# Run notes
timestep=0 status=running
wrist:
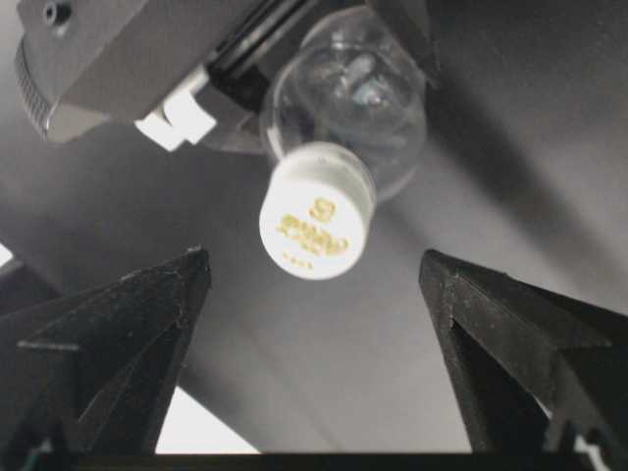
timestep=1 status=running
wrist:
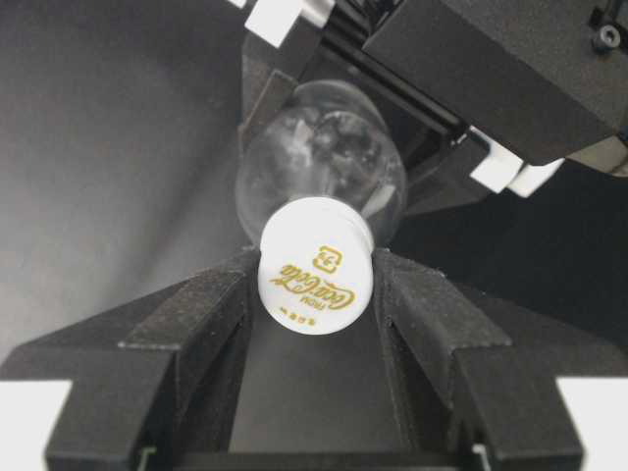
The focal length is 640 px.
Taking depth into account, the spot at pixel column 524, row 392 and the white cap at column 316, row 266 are 3 inches apart.
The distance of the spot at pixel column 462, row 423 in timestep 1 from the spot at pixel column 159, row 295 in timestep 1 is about 2 inches.
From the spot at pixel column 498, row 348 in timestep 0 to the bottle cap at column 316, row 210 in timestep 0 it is 3 inches.
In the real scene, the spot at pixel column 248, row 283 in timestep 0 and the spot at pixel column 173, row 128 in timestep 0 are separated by 7 inches, point to point.
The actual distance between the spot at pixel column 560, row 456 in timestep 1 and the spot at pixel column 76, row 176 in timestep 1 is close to 13 inches.
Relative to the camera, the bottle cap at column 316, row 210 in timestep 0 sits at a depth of 7 inches.
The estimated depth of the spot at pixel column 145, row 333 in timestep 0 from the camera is 5 inches.
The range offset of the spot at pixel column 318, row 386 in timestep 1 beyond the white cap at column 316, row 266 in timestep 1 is 10 inches.
